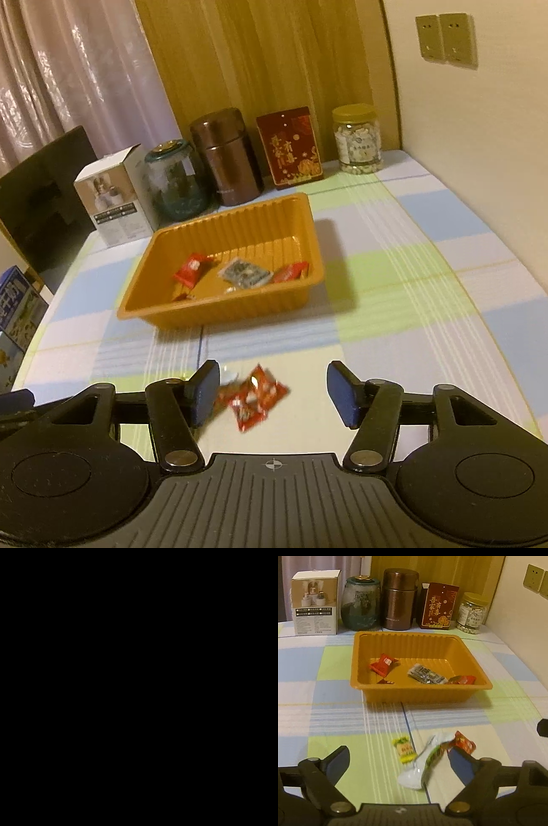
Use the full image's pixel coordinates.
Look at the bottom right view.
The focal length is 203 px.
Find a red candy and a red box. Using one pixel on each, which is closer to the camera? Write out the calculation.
Red candy: at (383, 663), depth ≈ 45.5 cm
Red box: at (438, 606), depth ≈ 60.3 cm
Comparison: 45.5 < 60.3
Closer to the camera: red candy
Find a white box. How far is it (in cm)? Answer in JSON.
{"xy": [316, 602], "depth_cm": 48.0}
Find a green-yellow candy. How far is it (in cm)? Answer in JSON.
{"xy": [404, 749], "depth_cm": 31.5}
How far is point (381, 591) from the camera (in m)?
0.569
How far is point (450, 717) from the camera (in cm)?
38.8
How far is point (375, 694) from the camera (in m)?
0.364
